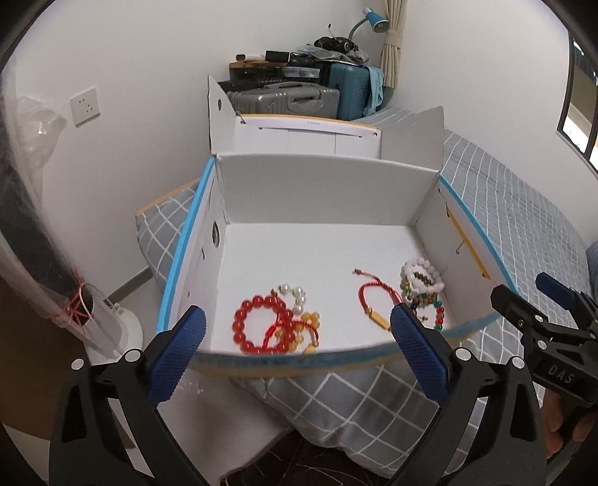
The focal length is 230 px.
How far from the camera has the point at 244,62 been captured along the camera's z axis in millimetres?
581

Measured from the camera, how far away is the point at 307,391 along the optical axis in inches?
8.44

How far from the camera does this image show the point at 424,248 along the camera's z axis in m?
0.351

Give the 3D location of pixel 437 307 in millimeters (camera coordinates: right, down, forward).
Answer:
(200, 88, 275)

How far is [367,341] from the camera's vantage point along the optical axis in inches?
9.60

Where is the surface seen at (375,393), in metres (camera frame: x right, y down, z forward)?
(0.087, 0.163, 0.205)

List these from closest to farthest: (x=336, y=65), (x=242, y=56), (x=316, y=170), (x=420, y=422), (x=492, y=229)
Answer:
(x=420, y=422), (x=316, y=170), (x=492, y=229), (x=242, y=56), (x=336, y=65)

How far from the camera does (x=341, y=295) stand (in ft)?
0.927

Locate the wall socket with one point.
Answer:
(85, 105)

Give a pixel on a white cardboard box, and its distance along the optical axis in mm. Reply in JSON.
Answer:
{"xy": [318, 194], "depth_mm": 322}

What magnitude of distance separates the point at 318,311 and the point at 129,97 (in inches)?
30.17

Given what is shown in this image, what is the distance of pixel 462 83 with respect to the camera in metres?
0.725

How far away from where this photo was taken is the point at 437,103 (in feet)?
2.925

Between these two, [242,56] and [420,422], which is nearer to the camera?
[420,422]

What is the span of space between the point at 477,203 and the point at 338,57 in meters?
0.817

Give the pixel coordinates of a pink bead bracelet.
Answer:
(422,276)

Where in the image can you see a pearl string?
(295,295)

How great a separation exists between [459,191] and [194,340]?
30.29 inches

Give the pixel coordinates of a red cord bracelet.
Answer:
[373, 303]

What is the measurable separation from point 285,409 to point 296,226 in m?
0.263

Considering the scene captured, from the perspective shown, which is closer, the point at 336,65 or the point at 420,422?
the point at 420,422

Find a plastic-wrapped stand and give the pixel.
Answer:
[56,261]

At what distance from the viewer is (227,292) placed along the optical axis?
0.899 ft
